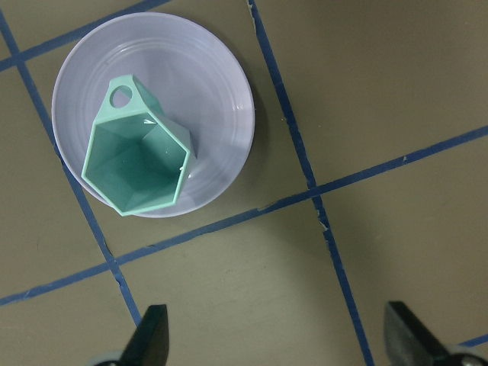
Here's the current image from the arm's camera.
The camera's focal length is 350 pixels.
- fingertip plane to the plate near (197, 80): 0.221 metres
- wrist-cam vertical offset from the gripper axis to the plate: Up 0.141 metres
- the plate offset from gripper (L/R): Left 0.065 metres
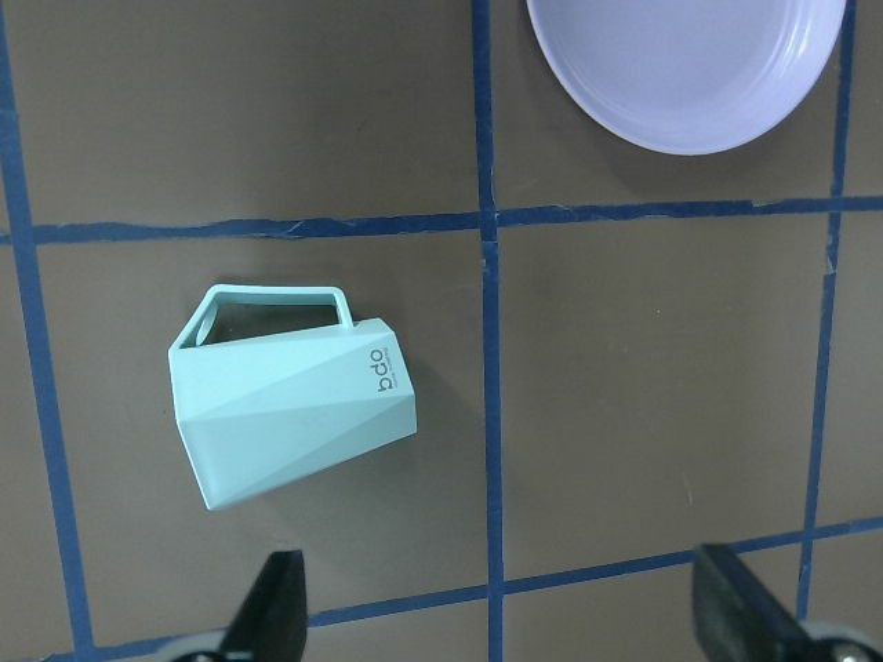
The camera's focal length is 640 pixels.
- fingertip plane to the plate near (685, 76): 0.244 metres
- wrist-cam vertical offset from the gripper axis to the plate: Up 0.184 metres
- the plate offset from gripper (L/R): Right 0.128 metres
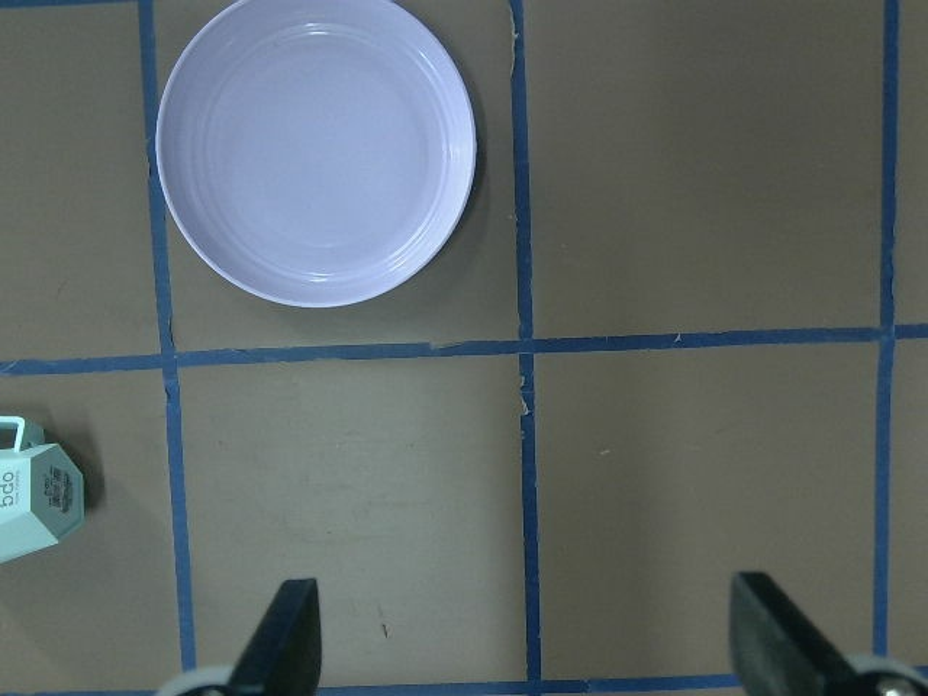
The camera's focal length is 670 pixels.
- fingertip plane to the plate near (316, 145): 0.304 metres
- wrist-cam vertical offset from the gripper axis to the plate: Up 0.160 metres
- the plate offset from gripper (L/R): Left 0.115 metres
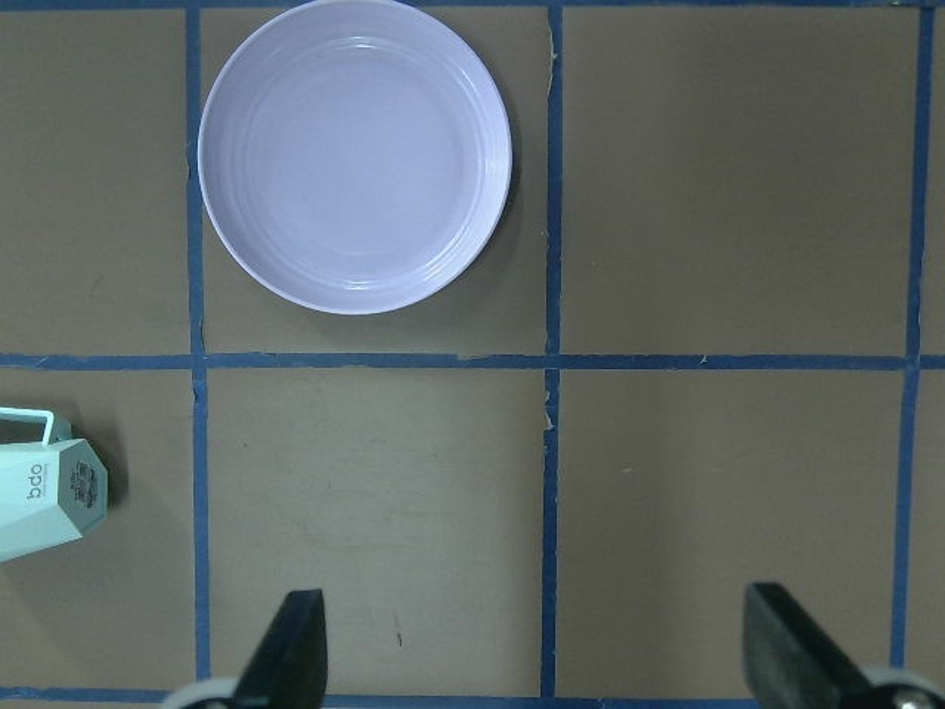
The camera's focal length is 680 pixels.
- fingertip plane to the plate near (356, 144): 0.319 metres
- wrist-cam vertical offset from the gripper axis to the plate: Up 0.166 metres
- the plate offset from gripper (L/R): Left 0.095 metres
